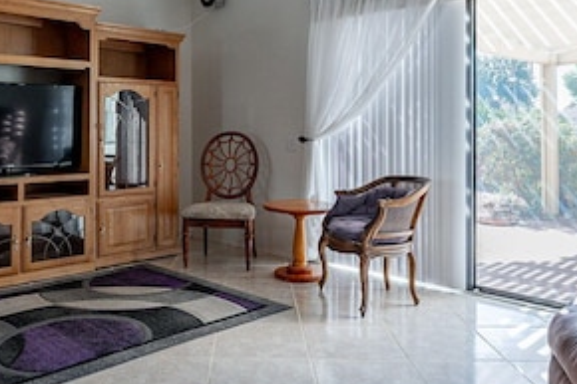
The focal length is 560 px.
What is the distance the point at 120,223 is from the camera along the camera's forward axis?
15.0 feet

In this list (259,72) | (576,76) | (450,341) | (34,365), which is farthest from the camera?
(259,72)

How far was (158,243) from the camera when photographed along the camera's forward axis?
4.88m

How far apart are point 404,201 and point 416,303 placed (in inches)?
27.0

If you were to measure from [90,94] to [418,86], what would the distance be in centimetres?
253

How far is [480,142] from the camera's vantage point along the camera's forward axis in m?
4.01

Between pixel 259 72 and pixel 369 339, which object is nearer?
pixel 369 339

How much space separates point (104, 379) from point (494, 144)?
2.96 metres

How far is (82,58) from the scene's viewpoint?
4.29m

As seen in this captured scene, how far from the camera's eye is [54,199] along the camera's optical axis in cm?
415

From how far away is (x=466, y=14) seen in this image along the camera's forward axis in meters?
3.84

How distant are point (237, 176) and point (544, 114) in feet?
8.52

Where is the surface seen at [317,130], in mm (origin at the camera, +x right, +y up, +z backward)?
(220, 515, -4544)

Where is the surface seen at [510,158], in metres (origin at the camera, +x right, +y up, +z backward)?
(1.54, 0.26, -4.07)

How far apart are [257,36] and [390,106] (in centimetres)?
154

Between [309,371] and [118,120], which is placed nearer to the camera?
[309,371]

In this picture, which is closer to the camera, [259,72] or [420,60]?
[420,60]

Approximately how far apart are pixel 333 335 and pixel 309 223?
5.23ft

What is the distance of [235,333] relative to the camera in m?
3.21

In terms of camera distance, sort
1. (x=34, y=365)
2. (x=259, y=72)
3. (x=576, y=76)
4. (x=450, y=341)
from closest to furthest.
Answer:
1. (x=34, y=365)
2. (x=450, y=341)
3. (x=576, y=76)
4. (x=259, y=72)

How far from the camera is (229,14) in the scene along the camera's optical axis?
5.24 m

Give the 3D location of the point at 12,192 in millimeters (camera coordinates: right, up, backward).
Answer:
(-2082, 4, -4046)

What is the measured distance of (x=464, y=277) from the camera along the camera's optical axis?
13.3ft
